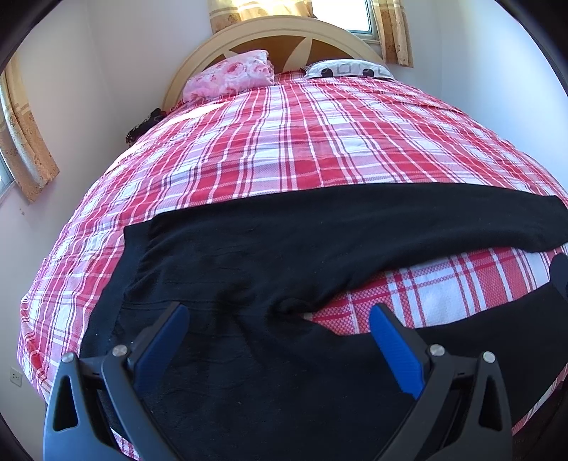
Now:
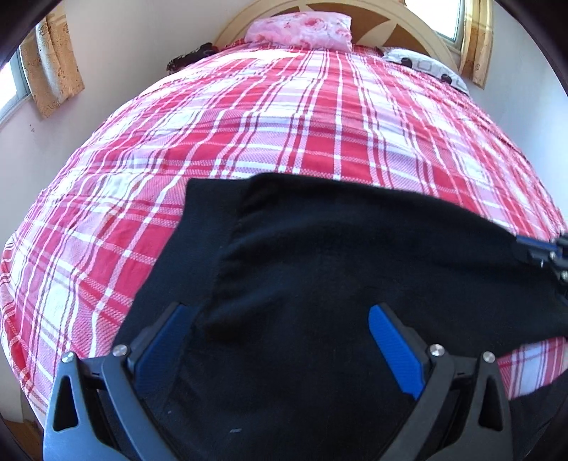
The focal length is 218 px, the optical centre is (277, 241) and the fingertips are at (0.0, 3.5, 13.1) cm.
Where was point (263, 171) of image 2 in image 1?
[166, 211]
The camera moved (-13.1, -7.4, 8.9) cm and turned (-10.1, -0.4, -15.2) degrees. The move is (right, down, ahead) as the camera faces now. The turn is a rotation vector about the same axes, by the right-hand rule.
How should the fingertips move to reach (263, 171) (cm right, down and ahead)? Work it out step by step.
Same point in image 1: (166, 211)
Lens distortion: too large to triangulate
Depth ≈ 21.2 cm
Right of the camera ≈ -1.4 cm
Down from the camera ≈ -7.1 cm
From the fingertips = (right, down, depth) - fingertips = (-1.4, -7.1, 21.2) - (0.0, 3.5, 13.1) = (-1.4, -10.6, 8.1) cm
Would the fingertips close on that exact spot? no
